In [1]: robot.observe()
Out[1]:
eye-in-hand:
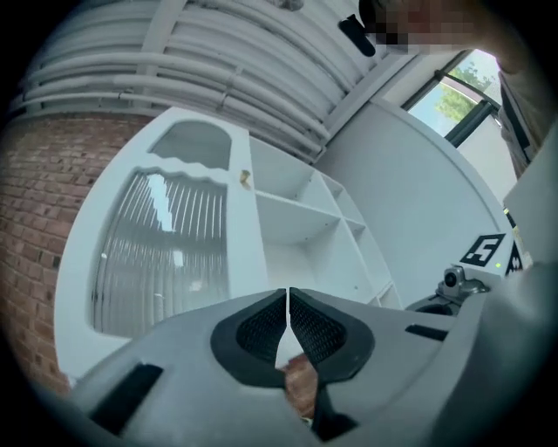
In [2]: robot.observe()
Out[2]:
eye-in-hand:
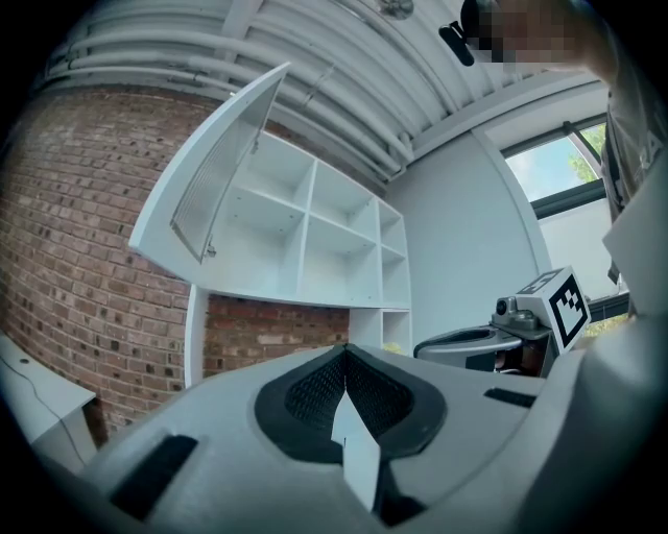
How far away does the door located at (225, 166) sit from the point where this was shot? Around 26.7 cm.
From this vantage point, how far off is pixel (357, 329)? Its depth is about 78.0 cm.
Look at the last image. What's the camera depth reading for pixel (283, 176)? 71.7 cm, roughly.
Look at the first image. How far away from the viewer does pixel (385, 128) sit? Depth: 81.5 cm.
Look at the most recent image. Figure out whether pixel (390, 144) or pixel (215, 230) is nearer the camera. I'd say pixel (215, 230).
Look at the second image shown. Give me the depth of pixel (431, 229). The depth is 112.5 cm.
